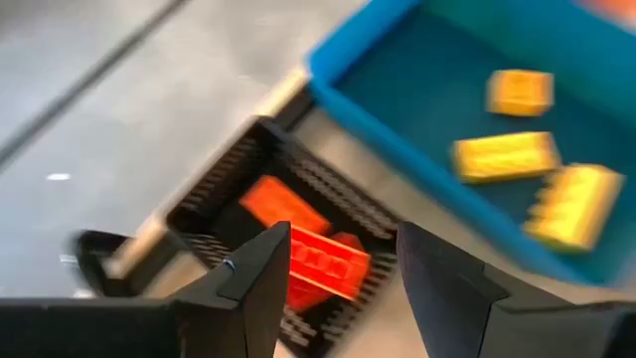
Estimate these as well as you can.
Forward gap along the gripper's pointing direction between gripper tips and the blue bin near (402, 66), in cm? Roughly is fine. 24 centimeters
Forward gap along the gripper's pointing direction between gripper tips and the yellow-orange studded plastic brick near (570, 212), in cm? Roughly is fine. 11 centimeters
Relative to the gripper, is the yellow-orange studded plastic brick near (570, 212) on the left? No
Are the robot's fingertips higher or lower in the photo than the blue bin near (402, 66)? Lower
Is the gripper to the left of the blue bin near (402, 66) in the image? Yes
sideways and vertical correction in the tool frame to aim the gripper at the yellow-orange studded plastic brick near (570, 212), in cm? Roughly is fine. Right: 17 centimeters, down: 4 centimeters
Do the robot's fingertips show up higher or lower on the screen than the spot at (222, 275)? Higher
